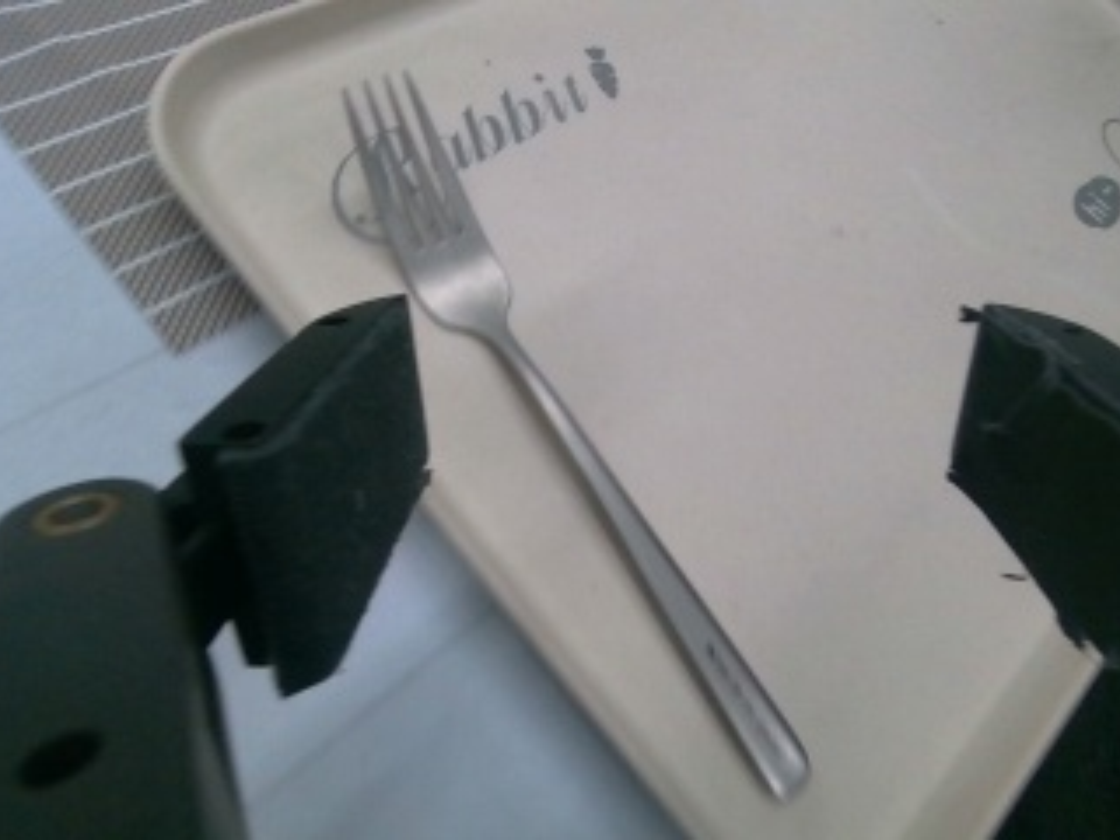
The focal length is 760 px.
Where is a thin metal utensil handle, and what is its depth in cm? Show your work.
Pixel: (736, 691)
Endpoints: (494, 330), (797, 785)
Span in the image = √((797 - 494)² + (785 - 330)²) = 547 px
True span ≈ 13.0 cm
Depth = focal length × true span / span in the image = 760 × 13.0 / 547 = 18.1 cm
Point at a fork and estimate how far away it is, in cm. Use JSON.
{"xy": [456, 281], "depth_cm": 19.4}
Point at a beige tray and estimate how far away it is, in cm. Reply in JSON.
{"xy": [848, 166], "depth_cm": 25.1}
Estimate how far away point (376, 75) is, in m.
0.210
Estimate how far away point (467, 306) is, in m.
0.192
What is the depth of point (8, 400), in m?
0.158
